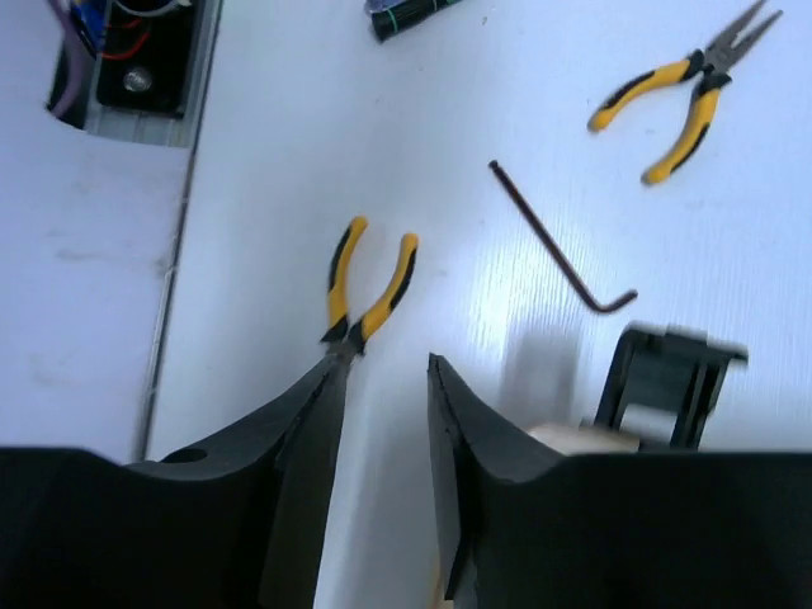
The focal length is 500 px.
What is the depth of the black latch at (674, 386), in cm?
22.5
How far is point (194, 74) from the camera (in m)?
0.383
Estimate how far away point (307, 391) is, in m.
0.111
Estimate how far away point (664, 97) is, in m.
0.374
